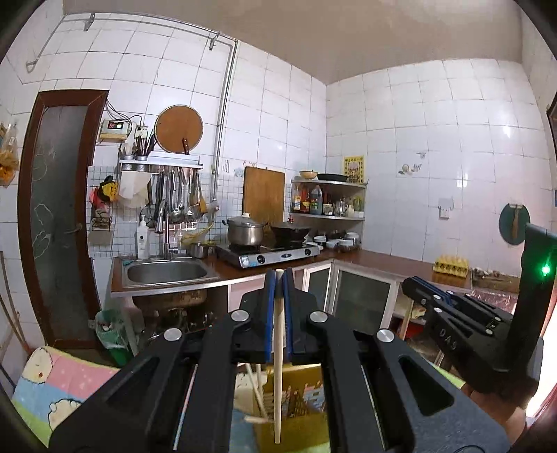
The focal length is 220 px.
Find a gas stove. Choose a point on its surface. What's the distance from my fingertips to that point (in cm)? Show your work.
Where the fingertips would meet: at (278, 278), depth ≈ 13.1 cm
Gas stove: at (261, 255), depth ≈ 129.4 cm
Ahead = object depth - fingertip depth = 129.4 - 13.1 = 116.3 cm
Right of the fingertips ≈ -9.9 cm
Down from the fingertips ≈ 16.8 cm
Straight-line distance = √(ahead² + right² + down²) = √(116.3² + (-9.9)² + 16.8²) = 117.9 cm
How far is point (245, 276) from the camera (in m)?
1.135
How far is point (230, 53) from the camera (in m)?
1.449
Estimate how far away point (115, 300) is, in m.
1.118
